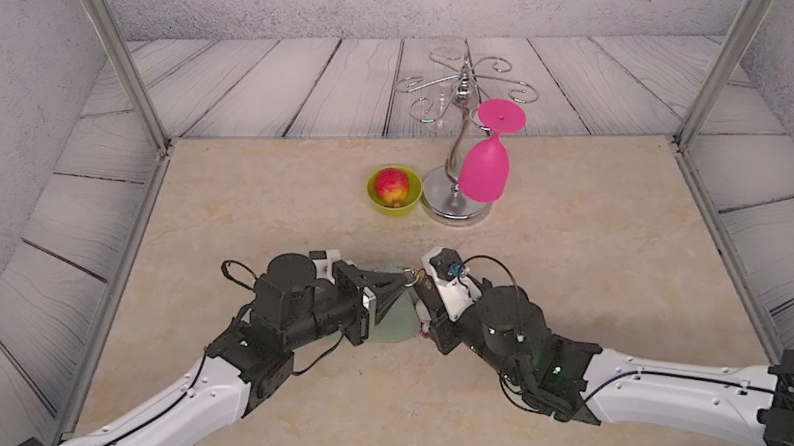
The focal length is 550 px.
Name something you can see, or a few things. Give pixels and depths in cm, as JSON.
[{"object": "pink plastic wine glass", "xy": [485, 166], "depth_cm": 91.1}, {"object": "silver metal glass rack", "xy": [463, 77], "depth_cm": 90.6}]
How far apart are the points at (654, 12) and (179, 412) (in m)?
1.014
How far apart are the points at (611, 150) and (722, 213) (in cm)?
25.1
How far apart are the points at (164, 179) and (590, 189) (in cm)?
89.2
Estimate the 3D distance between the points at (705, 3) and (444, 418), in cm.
86.9
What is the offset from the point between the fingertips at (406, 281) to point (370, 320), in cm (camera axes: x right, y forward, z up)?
-4.8, -6.1, -4.0
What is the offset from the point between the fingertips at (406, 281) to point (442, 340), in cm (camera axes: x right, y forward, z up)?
4.5, -6.0, -6.5
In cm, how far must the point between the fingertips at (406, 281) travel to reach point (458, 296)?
10.2
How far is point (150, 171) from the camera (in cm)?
124.2
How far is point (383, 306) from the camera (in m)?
0.735
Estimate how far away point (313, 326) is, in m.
0.675
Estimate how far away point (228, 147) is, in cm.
123.7
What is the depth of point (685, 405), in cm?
50.6
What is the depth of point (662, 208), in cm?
111.4
